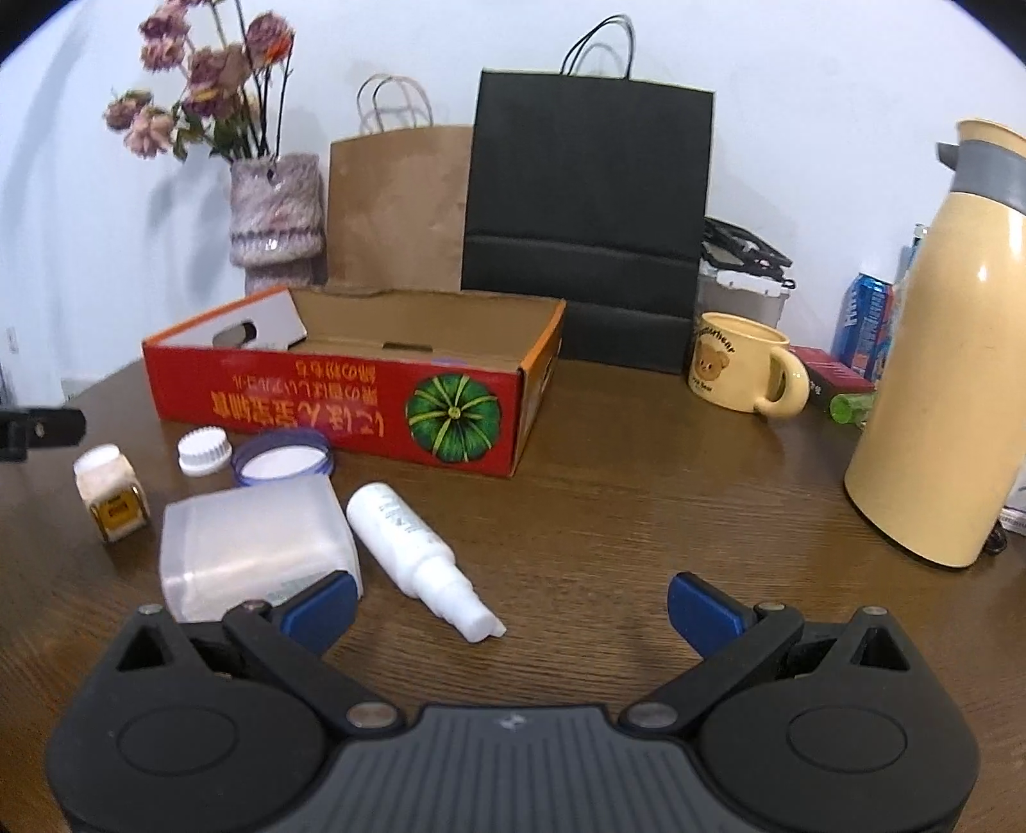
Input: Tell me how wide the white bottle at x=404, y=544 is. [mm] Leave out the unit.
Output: 27
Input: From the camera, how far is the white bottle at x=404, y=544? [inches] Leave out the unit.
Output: 7.7
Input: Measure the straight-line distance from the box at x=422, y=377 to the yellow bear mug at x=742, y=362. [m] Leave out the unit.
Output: 0.300
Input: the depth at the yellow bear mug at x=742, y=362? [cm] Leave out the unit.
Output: 40.2
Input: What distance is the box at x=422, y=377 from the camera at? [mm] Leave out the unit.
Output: 269
